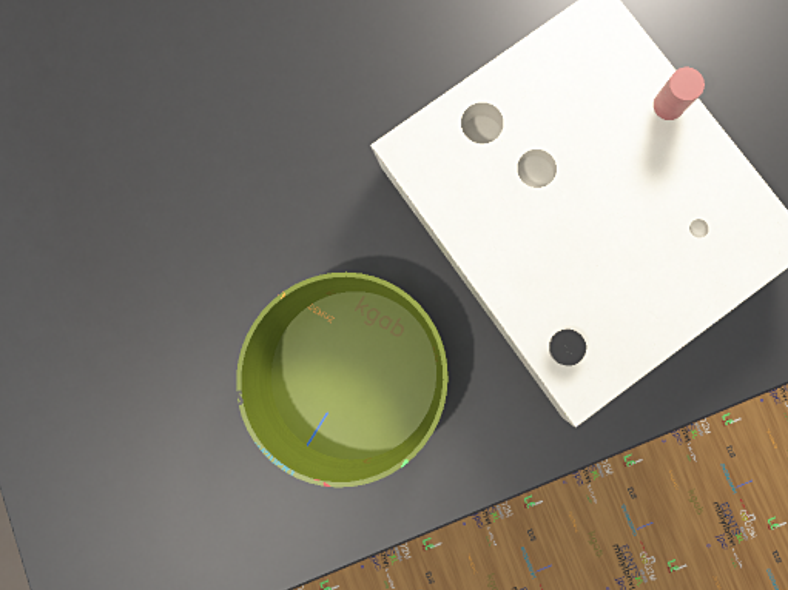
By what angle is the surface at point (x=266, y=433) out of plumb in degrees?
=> 5
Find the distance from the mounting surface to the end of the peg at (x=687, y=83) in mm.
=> 40
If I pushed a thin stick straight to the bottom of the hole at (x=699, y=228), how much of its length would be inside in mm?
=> 7
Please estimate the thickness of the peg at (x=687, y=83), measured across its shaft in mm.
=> 19
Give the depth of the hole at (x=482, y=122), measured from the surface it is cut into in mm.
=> 30
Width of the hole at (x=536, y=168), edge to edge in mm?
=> 24
